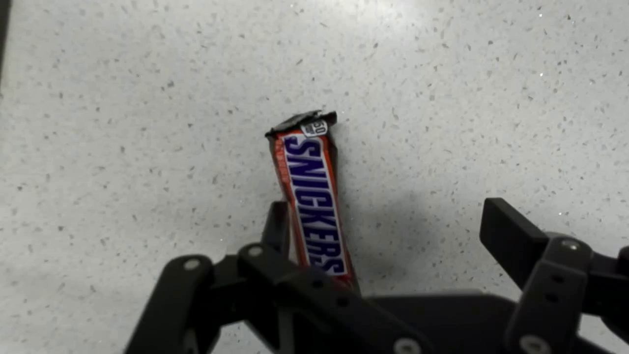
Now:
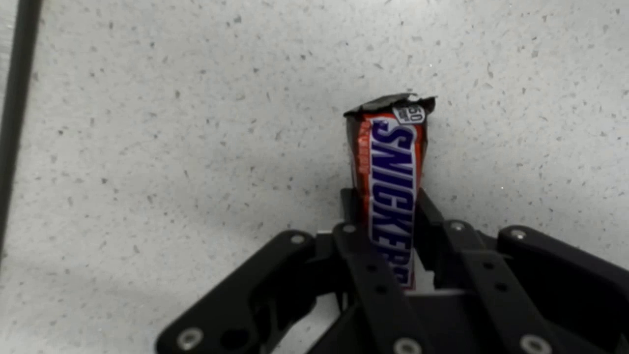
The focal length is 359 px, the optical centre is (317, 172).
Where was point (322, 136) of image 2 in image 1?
[254, 177]
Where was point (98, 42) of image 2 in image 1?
[50, 110]
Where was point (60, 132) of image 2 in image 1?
[19, 188]
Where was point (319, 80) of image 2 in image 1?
[246, 130]
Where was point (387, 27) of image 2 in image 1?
[301, 83]
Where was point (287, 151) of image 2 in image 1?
[224, 192]
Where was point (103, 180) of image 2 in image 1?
[60, 227]
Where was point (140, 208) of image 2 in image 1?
[95, 250]
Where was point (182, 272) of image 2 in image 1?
[136, 306]
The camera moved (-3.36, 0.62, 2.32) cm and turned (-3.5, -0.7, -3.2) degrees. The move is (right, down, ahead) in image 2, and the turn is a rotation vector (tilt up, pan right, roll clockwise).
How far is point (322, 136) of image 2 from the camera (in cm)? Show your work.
Match in image 1: (254, 177)
Lens distortion: small
Corrected for the turn = (254, 177) rotated by (3.5, 0.7, 3.2) degrees = (259, 152)
Shift in x = 259 - 322 = -63 px
Pixels from centre = 259 - 317 = -58 px
Depth = (focal length · move right - pixels from centre · move ahead) / shift = (359 · (-3.36) - (-58) · 2.32) / (-63) = (-1206.24 - (-134.56)) / (-63) = -1071.68 / (-63) = 17.0 cm
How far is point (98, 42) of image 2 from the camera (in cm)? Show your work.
Match in image 1: (50, 110)
Lens distortion: small
Corrected for the turn = (50, 110) rotated by (3.5, 0.7, 3.2) degrees = (58, 73)
Shift in x = 58 - 98 = -40 px
Pixels from centre = 58 - 317 = -259 px
Depth = (focal length · move right - pixels from centre · move ahead) / shift = (359 · (-3.36) - (-259) · 2.32) / (-40) = (-1206.24 - (-600.88)) / (-40) = -605.36 / (-40) = 15.1 cm
